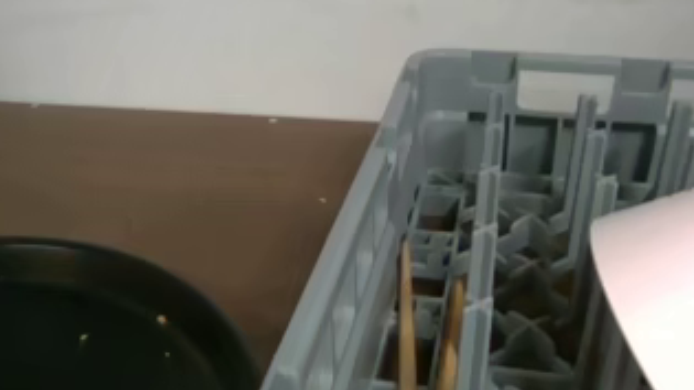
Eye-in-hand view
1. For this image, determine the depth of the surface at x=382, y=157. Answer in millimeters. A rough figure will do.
Estimated at 343mm.
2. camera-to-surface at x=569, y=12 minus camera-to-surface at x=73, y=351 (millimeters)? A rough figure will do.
It's 204mm farther away.
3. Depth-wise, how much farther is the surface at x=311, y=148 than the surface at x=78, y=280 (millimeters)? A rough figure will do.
The surface at x=311, y=148 is farther by 183mm.
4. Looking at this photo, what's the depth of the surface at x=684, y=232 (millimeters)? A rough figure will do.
246mm, roughly.
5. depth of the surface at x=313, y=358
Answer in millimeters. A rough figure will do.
That's 228mm.
